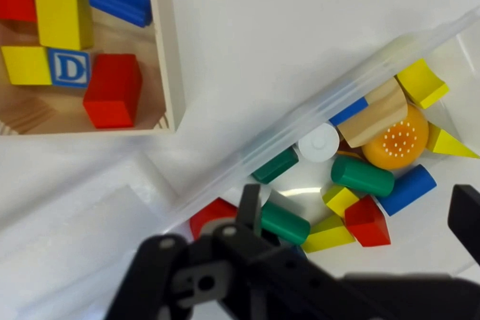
**Question:** A person stands in front of the camera, facing it. Which of their hands, left or right, is nearer to the green rounded block at 354,174?
**Answer:** Left

**Question:** With y growing downward, would a filter keeping objects whose y is smaller than the y of the white cylinder at 318,145 keep the green cylinder at 280,221?
**Answer:** No

**Question:** Which way does the green cylinder at 280,221 slide in the picture if it's pulled away from the green rounded block at 354,174, right or left?
**Answer:** Left

**Question:** If a printed copy of the photo were rotated by 180 degrees once, where would the white cylinder at 318,145 be, left or right?
**Answer:** Left

**Question:** Pushing it away from the image centre, which direction does the white cylinder at 318,145 go: left or right?
**Answer:** Right

